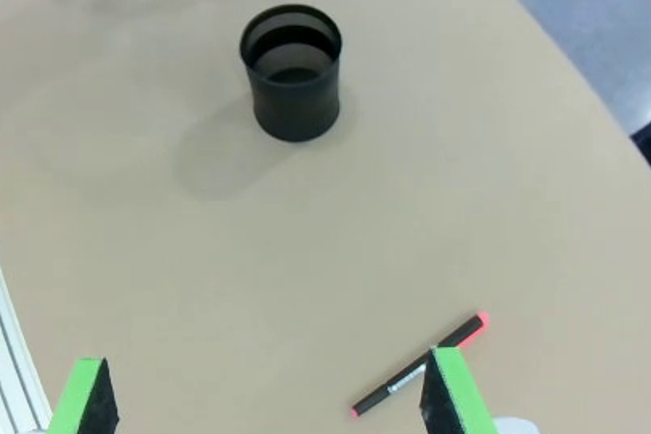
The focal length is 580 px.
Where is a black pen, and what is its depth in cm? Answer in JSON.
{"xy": [468, 331], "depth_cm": 44.8}
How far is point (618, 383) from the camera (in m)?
0.421
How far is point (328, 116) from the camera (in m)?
0.512
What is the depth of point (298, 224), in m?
0.505
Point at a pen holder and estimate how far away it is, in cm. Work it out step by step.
Pixel: (293, 42)
Edge pixels: (290, 5), (290, 140)
Apparent size = 140 - 5 = 135 px
Physical size ≈ 12.0 cm
Depth = focal length * physical size / apparent size = 580 * 12.0 / 135 = 51.6 cm
